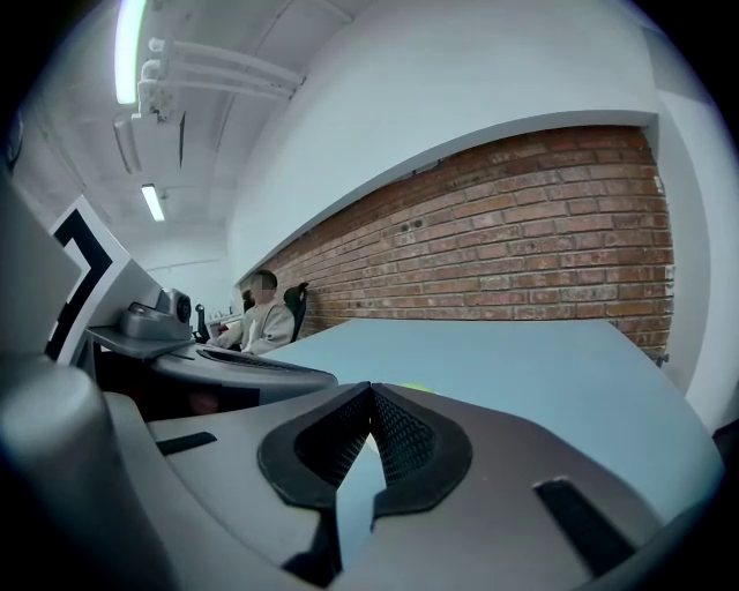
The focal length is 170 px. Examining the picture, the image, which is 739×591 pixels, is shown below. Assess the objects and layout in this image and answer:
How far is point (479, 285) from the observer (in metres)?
0.60

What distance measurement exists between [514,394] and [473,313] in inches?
17.08

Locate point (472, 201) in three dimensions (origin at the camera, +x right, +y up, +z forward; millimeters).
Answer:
(382, 356, 557)

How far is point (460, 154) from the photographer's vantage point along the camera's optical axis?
531 millimetres

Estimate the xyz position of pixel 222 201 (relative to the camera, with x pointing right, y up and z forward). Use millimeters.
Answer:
(-3031, 1920, 2642)

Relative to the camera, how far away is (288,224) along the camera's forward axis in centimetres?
119.8

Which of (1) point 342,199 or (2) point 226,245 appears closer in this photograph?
(1) point 342,199

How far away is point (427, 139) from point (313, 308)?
1.33m

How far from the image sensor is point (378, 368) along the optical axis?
17.76 inches

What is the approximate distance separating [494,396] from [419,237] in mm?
648

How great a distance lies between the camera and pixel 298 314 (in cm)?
108.6

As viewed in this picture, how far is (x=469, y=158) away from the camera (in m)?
0.52

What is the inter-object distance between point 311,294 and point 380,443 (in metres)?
1.40

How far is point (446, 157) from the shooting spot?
569 millimetres

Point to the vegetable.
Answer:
(417,387)

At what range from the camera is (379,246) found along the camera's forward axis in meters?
0.88

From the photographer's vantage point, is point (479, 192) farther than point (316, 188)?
No

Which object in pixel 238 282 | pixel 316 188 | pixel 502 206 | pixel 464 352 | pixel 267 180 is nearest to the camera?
pixel 464 352
